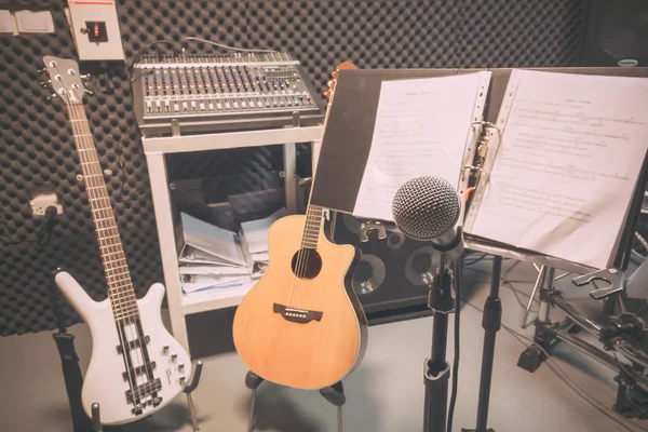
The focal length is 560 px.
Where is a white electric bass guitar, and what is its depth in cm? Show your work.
Location: (118, 319)
Edges: (63, 59), (144, 416)
Size in pixels = √((144 - 63)² + (416 - 59)²) = 366 px
Real size ≈ 96.8 cm
Distance from the camera = focal length × real size / size in pixels = 560 × 96.8 / 366 = 148.1 cm
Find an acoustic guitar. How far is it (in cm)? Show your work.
Location: (302, 307)
Edges: (296, 387), (331, 84)
Size in pixels = √((331 - 296)² + (387 - 84)²) = 305 px
Real size ≈ 81.2 cm
Distance from the camera = focal length × real size / size in pixels = 560 × 81.2 / 305 = 149.1 cm
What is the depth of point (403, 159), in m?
1.217
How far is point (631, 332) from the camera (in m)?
1.532
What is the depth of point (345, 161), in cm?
131.7
